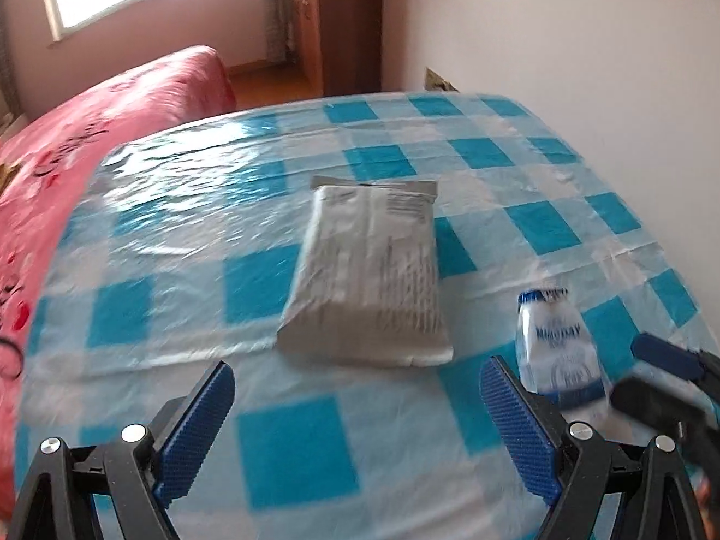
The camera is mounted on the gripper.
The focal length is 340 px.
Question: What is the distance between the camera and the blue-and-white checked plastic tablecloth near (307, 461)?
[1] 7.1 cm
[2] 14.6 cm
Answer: 2

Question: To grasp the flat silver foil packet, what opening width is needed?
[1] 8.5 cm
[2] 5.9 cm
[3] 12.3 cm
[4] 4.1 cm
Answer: 1

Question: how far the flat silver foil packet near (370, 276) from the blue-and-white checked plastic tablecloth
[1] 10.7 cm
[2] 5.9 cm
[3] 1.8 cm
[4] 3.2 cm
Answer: 1

